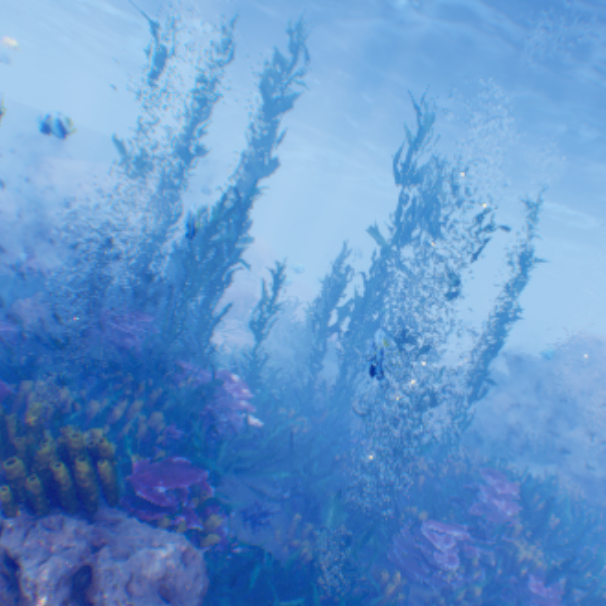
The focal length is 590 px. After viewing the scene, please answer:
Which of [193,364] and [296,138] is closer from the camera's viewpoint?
[193,364]

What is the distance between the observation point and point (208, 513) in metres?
7.55

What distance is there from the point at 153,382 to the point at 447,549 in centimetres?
579

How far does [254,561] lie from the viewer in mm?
7206

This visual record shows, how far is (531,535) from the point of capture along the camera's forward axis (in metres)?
10.5

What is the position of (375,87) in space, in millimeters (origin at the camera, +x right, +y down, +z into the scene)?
(3611, -10202, 27799)

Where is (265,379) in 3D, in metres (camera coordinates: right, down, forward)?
(-0.78, 1.82, 14.24)

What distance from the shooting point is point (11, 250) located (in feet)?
77.9

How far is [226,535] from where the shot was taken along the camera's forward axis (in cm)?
796

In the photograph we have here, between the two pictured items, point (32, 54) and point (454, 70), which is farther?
point (32, 54)

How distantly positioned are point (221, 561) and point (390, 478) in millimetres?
3859

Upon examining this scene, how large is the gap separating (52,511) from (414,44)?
65.8 ft

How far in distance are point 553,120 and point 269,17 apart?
486 inches

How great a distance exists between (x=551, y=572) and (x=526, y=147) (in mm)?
22374

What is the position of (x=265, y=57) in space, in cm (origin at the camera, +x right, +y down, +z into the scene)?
(-164, -1239, 3066)

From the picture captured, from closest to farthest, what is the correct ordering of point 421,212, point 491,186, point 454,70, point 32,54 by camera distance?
point 421,212
point 454,70
point 491,186
point 32,54

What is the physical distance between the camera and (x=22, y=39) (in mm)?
55576

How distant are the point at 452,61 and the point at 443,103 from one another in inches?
195

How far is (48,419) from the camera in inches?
343

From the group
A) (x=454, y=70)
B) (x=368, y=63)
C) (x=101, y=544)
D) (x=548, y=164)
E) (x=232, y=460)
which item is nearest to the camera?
(x=101, y=544)

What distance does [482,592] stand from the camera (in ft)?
31.7

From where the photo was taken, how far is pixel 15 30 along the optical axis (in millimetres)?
52494

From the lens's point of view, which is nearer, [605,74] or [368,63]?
[605,74]
